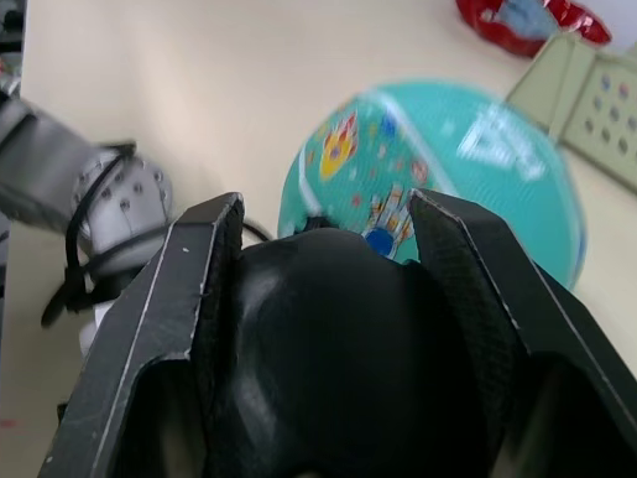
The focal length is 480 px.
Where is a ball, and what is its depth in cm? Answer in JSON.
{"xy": [424, 134], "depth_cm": 22.8}
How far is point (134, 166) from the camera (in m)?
0.28
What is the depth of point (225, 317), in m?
0.07
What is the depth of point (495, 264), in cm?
6.7
